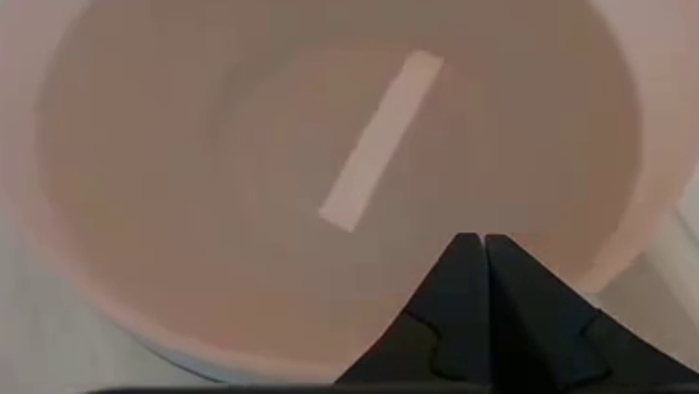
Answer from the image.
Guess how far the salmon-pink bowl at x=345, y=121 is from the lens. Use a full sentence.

Relative to the camera, the salmon-pink bowl at x=345, y=121 sits at a depth of 0.217 m.

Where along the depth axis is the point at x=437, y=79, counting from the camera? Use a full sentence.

The camera depth at the point at x=437, y=79 is 0.218 m.

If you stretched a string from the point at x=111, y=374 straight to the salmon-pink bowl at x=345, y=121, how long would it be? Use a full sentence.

The segment joining the point at x=111, y=374 and the salmon-pink bowl at x=345, y=121 has a length of 0.110 m.

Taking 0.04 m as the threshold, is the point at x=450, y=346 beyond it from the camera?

Yes.

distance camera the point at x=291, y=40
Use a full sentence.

Along the camera's viewing axis, the point at x=291, y=40 is 0.220 m out.

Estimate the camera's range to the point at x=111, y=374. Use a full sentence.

Relative to the camera, the point at x=111, y=374 sits at a depth of 0.207 m.

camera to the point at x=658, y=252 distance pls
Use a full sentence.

The image puts the point at x=658, y=252 at a depth of 0.224 m.

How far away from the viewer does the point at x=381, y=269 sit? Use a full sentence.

As far as I can tell, the point at x=381, y=269 is 0.196 m from the camera.

